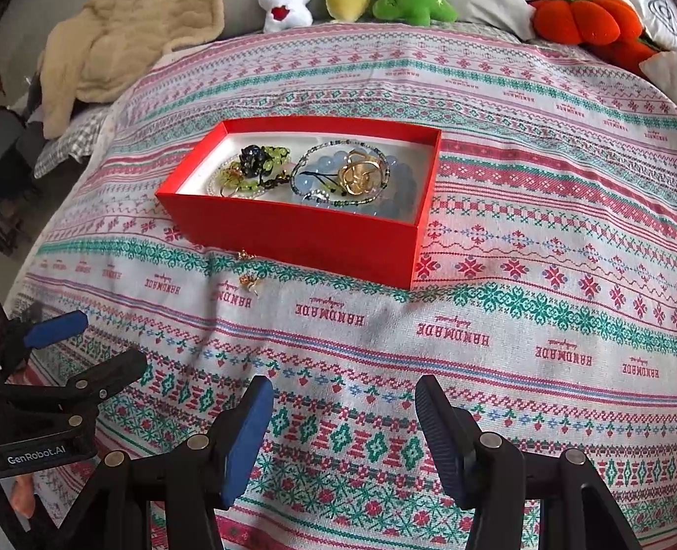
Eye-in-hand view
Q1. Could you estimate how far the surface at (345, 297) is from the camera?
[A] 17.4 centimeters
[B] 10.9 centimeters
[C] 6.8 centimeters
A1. A

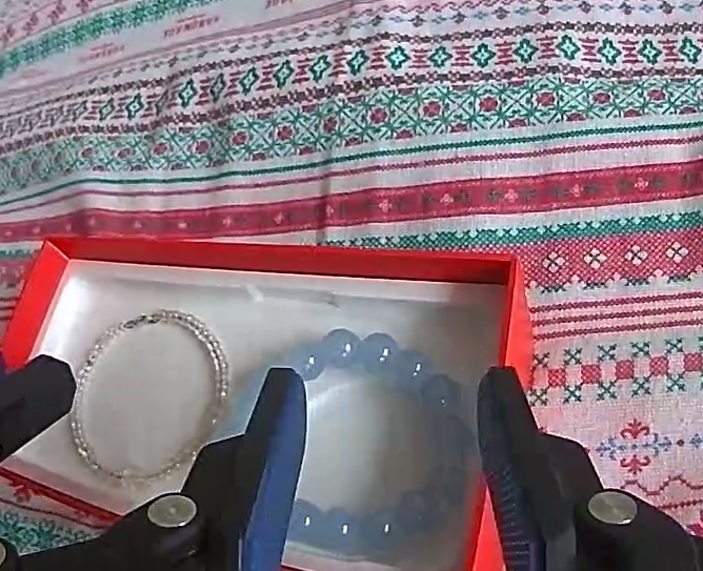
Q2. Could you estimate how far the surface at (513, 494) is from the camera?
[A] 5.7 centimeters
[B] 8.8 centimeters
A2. B

